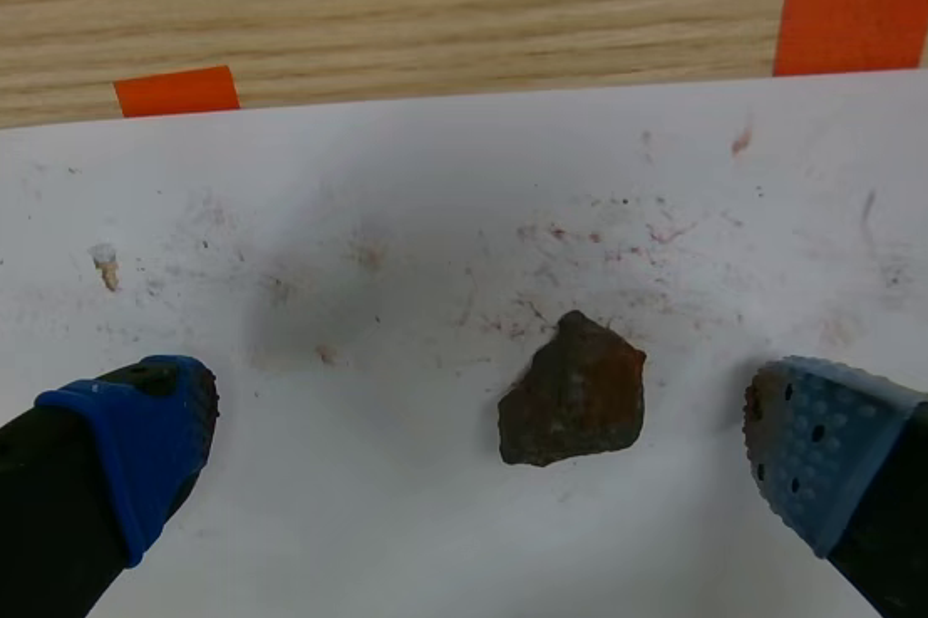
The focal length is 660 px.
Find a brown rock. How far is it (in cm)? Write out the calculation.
Pixel: (575, 406)
Opposite edges: (535, 465), (625, 342)
Apparent span = √((625 − 535)² + (465 − 342)²) = 152 px
Real span ≈ 2.6 cm
Depth = focal length × real span ÷ apparent span = 660 × 2.6 ÷ 152 = 11.3 cm
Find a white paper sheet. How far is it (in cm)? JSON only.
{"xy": [371, 595], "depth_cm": 15.3}
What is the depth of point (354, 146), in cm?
10.8
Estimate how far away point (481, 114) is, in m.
0.104
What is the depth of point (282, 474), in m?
0.139
